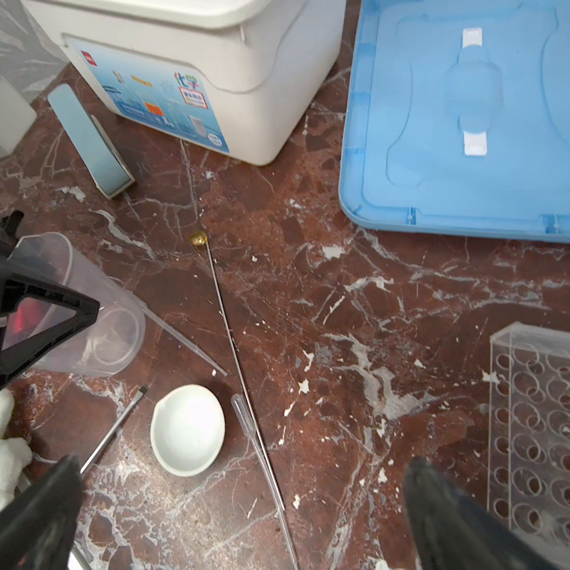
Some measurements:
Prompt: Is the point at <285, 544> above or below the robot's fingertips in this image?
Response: The point at <285, 544> appears below the robot's fingertips in the image.

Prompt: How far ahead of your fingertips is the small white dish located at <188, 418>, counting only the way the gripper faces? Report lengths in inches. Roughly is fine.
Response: I'd say 5 in.

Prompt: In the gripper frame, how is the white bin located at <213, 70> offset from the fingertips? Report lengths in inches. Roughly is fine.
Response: It's 1 in left, 5 in up and 10 in forward in the gripper's frame.

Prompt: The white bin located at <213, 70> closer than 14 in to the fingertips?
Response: yes

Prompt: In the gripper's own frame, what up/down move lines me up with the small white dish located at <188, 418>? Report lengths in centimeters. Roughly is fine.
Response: You'd move 13 cm down.

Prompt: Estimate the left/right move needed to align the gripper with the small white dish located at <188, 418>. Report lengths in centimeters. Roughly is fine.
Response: From here, 4 cm left.

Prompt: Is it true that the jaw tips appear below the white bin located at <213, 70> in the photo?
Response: Yes.

